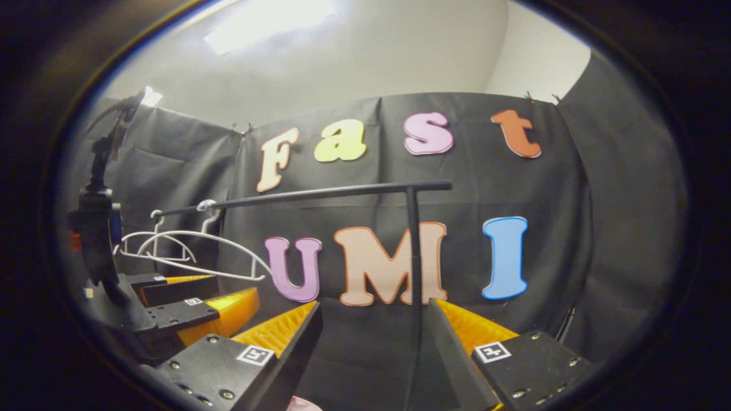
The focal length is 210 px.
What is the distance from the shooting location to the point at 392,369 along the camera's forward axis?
0.497m

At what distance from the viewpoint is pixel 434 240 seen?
0.603 meters

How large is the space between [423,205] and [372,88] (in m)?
1.079

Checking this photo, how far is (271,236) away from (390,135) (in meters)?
0.703

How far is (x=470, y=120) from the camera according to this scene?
0.696 meters

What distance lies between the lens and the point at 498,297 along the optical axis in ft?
1.610

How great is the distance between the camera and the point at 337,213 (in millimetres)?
728

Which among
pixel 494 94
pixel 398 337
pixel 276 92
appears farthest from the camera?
pixel 276 92

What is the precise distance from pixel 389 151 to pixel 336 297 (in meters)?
0.660

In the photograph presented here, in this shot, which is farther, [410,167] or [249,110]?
[249,110]

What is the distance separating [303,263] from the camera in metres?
0.740

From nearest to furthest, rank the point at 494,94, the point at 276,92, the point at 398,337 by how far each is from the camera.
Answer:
the point at 398,337 → the point at 494,94 → the point at 276,92

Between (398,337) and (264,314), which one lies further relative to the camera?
(264,314)

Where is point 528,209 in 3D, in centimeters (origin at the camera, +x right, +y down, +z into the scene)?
(55.3, 0.4, 53.3)

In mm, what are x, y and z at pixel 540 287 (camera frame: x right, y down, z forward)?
(593, 302, 443)

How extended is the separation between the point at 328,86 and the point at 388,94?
0.486 meters

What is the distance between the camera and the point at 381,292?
61.2 centimetres

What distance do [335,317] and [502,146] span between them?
96.7 cm

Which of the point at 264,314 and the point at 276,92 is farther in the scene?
the point at 276,92

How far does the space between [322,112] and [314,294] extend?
1000mm

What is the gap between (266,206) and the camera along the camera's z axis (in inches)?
34.27

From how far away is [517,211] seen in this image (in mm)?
545

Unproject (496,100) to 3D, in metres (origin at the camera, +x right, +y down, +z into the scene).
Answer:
(0.599, -0.577, 0.682)
